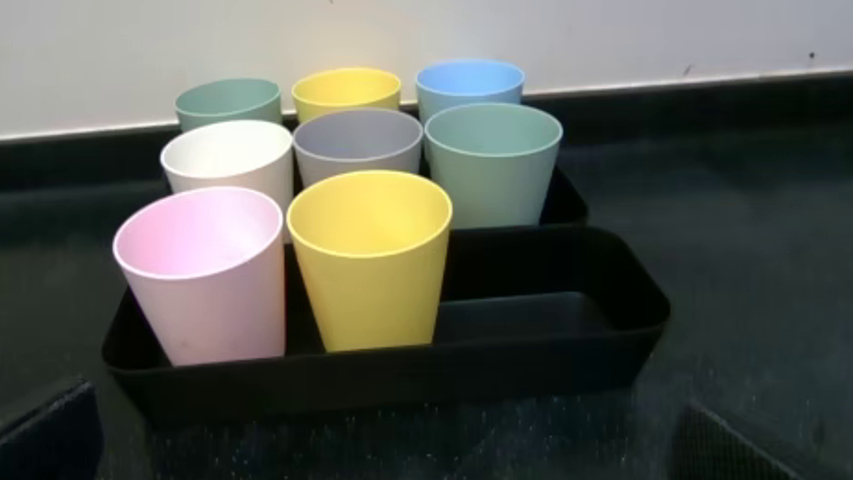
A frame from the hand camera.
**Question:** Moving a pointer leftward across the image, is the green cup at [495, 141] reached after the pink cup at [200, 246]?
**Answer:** No

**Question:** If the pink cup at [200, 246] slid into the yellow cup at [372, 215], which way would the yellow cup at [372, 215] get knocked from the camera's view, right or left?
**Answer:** Right

